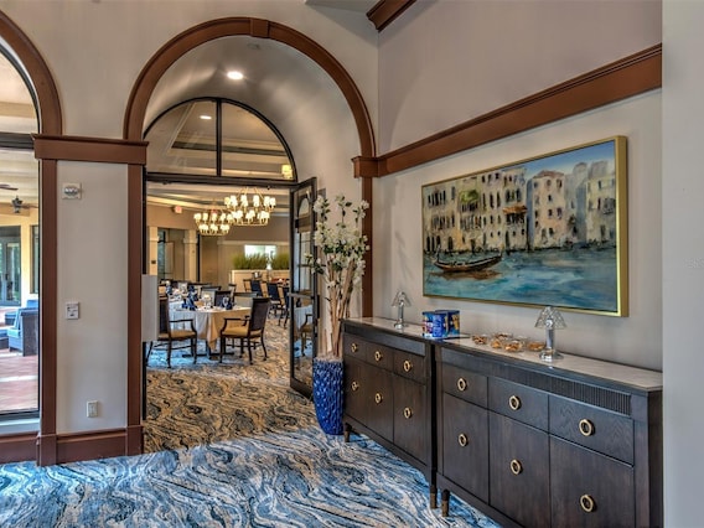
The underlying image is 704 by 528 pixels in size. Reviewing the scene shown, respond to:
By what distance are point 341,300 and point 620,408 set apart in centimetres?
285

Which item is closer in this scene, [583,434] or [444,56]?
[583,434]

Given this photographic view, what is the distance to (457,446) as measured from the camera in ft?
9.84

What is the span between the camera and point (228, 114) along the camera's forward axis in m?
5.75

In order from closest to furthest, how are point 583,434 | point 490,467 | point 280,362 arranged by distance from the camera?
point 583,434 < point 490,467 < point 280,362

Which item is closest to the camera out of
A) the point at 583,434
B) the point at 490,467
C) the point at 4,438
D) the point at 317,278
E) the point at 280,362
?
the point at 583,434

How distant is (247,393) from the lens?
5.90 m

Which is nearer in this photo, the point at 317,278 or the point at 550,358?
the point at 550,358

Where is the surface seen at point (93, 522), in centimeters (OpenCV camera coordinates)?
(-148, 148, 296)

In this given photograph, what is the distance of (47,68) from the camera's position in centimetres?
382

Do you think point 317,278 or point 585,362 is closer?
point 585,362

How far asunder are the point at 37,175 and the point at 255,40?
212 cm

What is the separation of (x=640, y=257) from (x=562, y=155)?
2.33 feet

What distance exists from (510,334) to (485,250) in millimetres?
557

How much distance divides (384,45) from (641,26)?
2.79 metres

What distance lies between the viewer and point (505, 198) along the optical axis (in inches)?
129

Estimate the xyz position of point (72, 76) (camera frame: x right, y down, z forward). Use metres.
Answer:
(-2.12, -1.43, 3.90)

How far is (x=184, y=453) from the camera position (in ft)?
13.3

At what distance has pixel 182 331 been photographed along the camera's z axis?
762 cm

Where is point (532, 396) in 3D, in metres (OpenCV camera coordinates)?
(0.85, 0.62, 2.49)

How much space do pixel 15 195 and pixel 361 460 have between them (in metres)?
3.40

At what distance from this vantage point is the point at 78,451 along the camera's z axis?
3887 millimetres

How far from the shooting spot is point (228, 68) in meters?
5.01
